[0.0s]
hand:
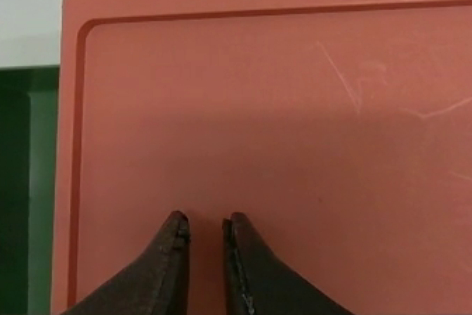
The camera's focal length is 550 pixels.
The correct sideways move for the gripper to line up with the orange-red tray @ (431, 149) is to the right.
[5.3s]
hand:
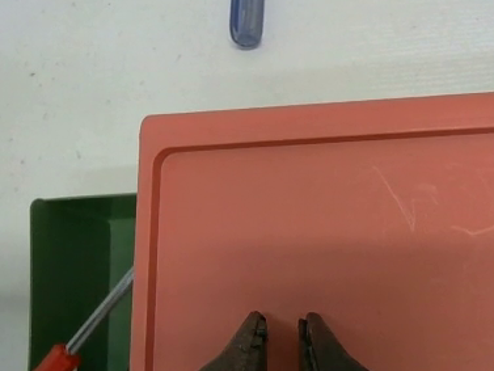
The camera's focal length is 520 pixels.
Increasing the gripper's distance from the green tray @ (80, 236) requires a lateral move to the right.
